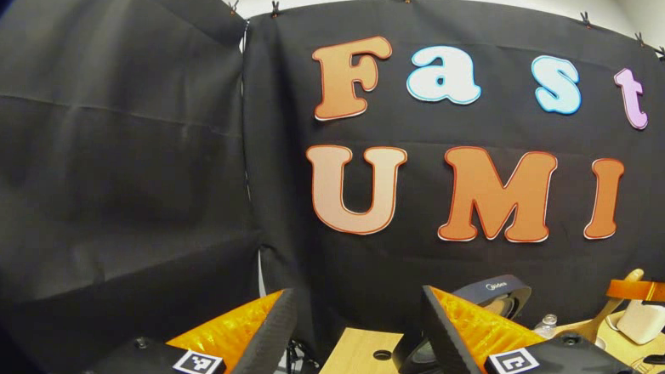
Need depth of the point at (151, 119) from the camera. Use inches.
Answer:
22.5 in
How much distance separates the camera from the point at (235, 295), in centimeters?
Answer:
81.4 cm
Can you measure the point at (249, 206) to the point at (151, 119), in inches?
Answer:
20.2 in
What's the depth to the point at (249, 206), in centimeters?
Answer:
97.4 cm
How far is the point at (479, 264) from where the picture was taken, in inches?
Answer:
27.4 in
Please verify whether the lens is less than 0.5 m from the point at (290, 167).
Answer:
no
